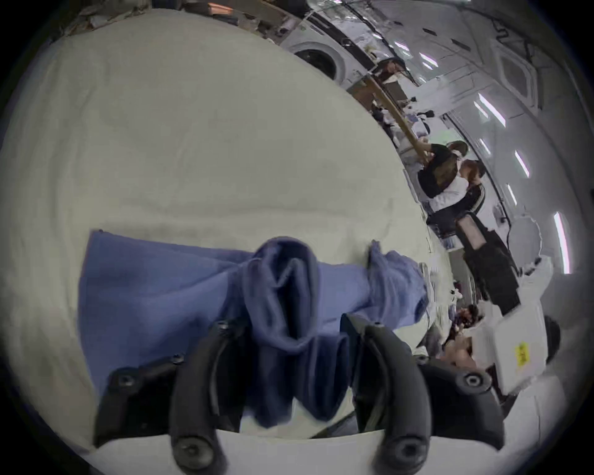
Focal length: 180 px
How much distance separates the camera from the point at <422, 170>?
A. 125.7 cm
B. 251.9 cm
A

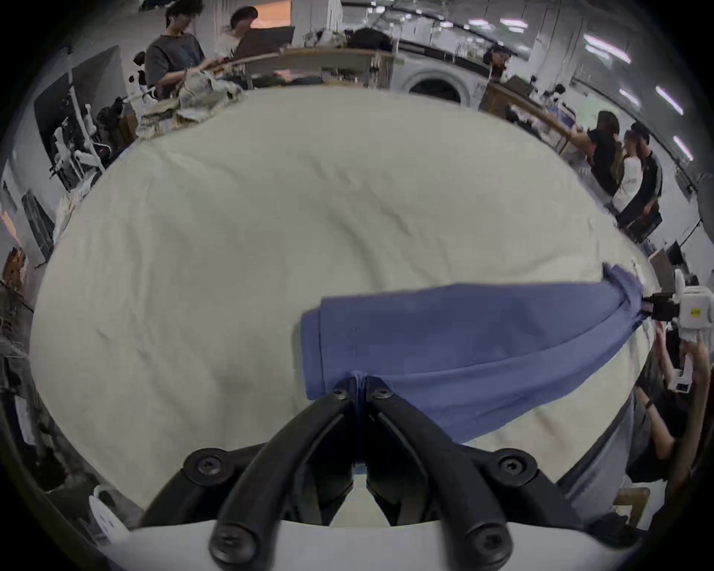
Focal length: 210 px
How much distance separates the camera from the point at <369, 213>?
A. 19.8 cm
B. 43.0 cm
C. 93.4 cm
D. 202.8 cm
A

